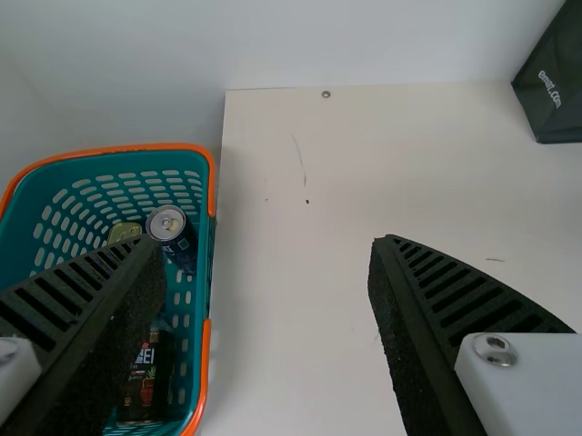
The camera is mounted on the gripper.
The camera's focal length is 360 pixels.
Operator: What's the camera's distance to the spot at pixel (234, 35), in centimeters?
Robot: 52.2 centimeters from the camera.
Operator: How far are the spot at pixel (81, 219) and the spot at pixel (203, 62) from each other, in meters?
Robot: 0.320 meters or so.
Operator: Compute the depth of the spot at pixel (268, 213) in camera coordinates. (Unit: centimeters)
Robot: Depth: 49.8 centimeters.
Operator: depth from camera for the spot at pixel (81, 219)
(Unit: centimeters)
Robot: Looks like 57.1 centimeters.
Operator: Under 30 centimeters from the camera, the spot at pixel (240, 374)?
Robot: No.
